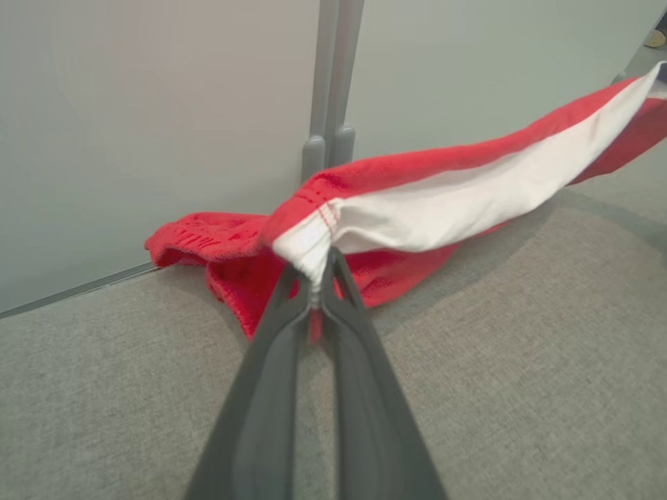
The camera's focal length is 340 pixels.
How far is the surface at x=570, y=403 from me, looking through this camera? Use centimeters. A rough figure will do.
Maybe 16 centimeters.
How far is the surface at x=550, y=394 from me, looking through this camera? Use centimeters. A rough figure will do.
Maybe 16 centimeters.
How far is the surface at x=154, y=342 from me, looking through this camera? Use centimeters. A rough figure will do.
Maybe 16 centimeters.
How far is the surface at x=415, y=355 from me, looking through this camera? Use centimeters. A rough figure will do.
Maybe 16 centimeters.
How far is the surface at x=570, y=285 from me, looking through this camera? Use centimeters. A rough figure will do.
Maybe 20 centimeters.
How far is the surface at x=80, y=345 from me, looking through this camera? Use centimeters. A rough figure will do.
Maybe 15 centimeters.
